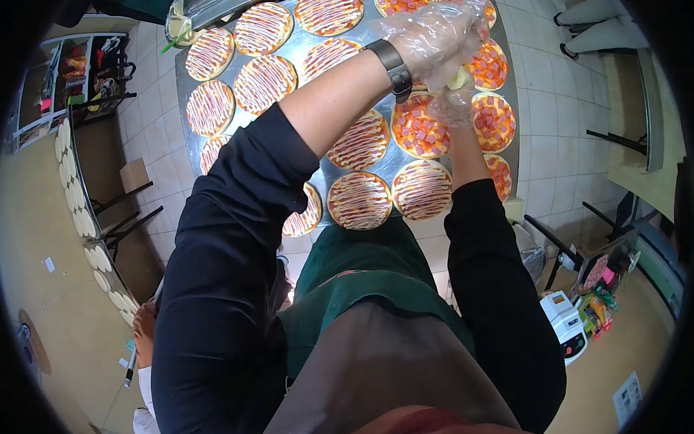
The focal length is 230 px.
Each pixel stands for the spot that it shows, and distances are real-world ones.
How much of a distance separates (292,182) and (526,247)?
1253mm

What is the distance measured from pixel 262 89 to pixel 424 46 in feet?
1.368

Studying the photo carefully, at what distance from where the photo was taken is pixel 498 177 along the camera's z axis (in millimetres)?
481

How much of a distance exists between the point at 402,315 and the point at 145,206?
225.7 cm

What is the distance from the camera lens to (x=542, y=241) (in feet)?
4.132

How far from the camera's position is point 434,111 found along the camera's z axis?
35.7 cm

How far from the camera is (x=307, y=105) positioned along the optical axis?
0.165 meters

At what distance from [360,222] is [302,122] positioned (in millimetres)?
401

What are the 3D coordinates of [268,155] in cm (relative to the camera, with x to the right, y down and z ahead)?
(-6.3, -5.0, 17.2)

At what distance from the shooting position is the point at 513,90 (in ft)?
1.278

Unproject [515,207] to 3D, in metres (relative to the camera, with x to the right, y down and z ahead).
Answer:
(1.103, -0.061, 1.190)

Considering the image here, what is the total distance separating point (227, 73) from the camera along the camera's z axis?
430mm

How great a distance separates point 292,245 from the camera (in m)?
1.468

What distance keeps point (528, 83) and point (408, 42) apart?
4.739 ft

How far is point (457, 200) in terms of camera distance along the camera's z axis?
1.153ft

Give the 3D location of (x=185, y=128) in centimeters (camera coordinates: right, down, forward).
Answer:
(-45.1, -24.5, 48.4)

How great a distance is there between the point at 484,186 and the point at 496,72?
0.321 metres

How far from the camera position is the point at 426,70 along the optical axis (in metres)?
0.161
